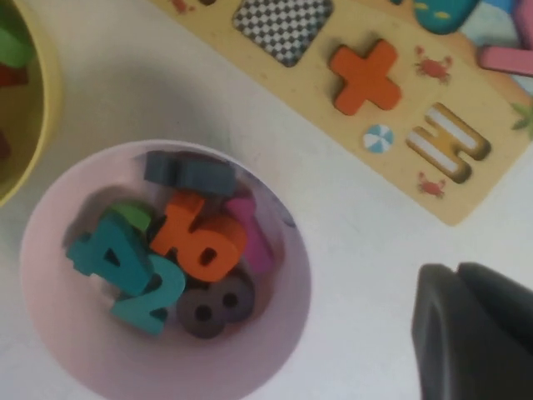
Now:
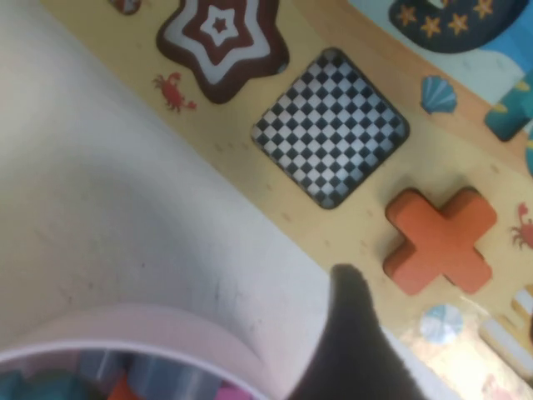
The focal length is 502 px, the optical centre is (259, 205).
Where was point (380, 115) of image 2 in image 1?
[314, 0]
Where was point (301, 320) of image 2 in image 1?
[286, 150]
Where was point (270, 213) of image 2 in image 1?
[253, 76]
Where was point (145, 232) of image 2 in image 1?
[177, 101]
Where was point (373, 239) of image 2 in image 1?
[323, 84]
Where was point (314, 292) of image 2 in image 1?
[291, 130]
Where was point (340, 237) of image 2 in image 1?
[300, 86]
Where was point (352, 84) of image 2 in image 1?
out of view
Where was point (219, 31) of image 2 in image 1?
out of view
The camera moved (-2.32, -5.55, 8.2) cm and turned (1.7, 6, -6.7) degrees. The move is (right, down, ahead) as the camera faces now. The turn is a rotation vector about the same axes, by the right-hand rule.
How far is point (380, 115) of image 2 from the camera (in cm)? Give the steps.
Match in image 1: (314, 0)
Lens distortion: small
Without the rotation = (314, 0) rotated by (-1.7, -6, 6.7) degrees = (283, 23)
Disparity in x = 283 − 380 = -97 px
Pixels from centre = 283 − 259 = 24 px
Depth = (focal length × move right − pixels from centre × move ahead) ÷ disparity = (502 × (-2.32) − 24 × 8.2) ÷ (-97) = (-1164.64 − 196.8) ÷ (-97) = -1361.44 ÷ (-97) = 14.0 cm
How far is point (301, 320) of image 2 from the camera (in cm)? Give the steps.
Match in image 1: (286, 150)
Lens distortion: small
Without the rotation = (286, 150) rotated by (-1.7, -6, 6.7) degrees = (239, 165)
Disparity in y = 165 − 320 = -155 px
Pixels from centre = 165 − 205 = -40 px
Depth = (focal length × move down − pixels from centre × move ahead) ÷ disparity = (502 × (-5.55) − (-40) × 8.2) ÷ (-155) = (-2786.1 − (-328)) ÷ (-155) = -2458.1 ÷ (-155) = 15.9 cm
